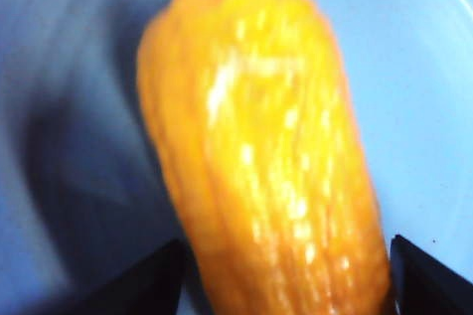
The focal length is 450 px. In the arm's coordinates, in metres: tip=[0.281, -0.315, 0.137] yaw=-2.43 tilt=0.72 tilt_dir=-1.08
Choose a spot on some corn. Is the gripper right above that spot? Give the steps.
Corn: at (271, 201)
Where the gripper would land: (292, 250)
Gap right in the picture: about -0.012 m
Gap up in the picture: about 0.005 m
Picture right, in the arm's axes = (cos(yaw), sin(yaw)) = (cos(-2.43), sin(-2.43)) = (-0.757, -0.653)
Picture up, in the arm's axes = (-sin(yaw), cos(yaw)) = (0.653, -0.757)
Move = gap right * picture right + gap up * picture up = -0.012 * (-0.757, -0.653) + 0.005 * (0.653, -0.757) = (0.012, 0.004) m
New position = tip + move = (0.281, -0.315) + (0.012, 0.004) = (0.293, -0.311) m
Distance to move = sqrt(0.012^2 + 0.004^2) = 0.013 m
Lined up (within 0.02 m)? 0.013 < 0.02, so yes
